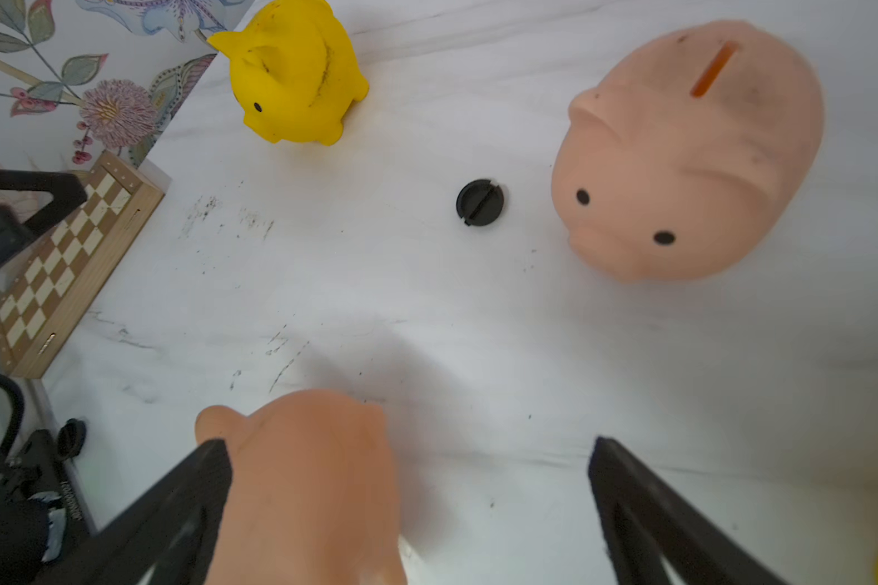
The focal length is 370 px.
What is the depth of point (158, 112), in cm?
54.4
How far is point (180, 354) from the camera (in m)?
0.351
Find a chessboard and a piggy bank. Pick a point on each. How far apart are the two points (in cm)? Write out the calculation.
Chessboard: pixel (35, 316), depth ≈ 41.6 cm
Piggy bank: pixel (683, 161), depth ≈ 14.6 cm
Gap across the image ≈ 53.2 cm
Depth gap = 41.6 - 14.6 = 27.0 cm
Distance = √(gap across the image² + depth gap²) = √(53.2² + 27.0²) = 59.7 cm
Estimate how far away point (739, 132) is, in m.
0.140
